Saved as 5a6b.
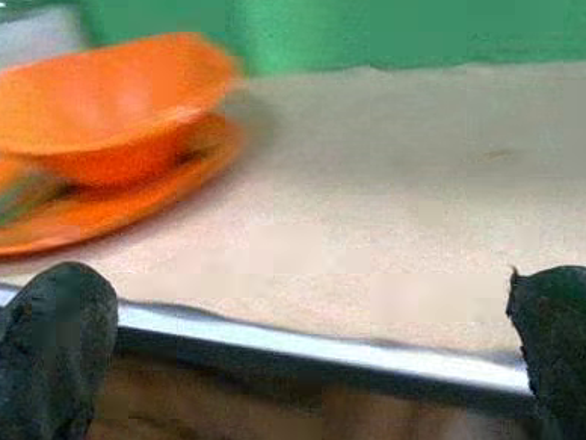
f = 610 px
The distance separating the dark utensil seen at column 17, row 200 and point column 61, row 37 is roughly 220 mm.
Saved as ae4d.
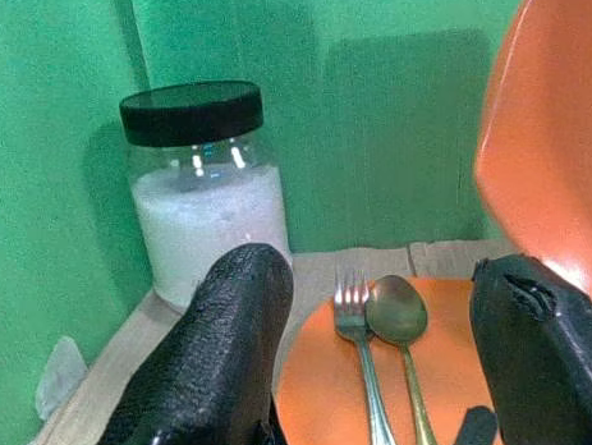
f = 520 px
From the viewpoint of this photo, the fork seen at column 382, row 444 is 252 mm away.
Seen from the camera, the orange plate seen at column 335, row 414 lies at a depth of 275 mm.
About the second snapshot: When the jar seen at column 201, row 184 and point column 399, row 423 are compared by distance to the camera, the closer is point column 399, row 423.
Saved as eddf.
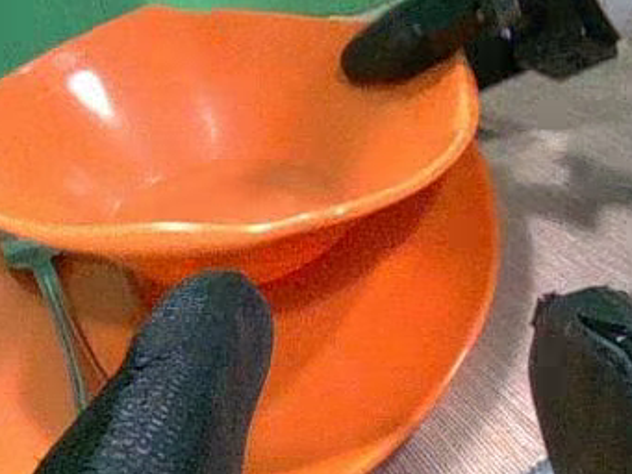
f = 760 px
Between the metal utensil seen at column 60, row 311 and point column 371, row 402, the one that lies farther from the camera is the metal utensil seen at column 60, row 311.
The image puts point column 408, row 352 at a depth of 235 mm.
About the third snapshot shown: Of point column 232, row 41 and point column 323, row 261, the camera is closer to point column 323, row 261.
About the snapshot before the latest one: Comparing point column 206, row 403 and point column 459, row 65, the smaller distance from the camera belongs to point column 206, row 403.
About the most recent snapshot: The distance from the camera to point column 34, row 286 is 297 mm.
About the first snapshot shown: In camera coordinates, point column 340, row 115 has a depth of 455 mm.
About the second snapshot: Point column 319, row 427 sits 268 mm from the camera.
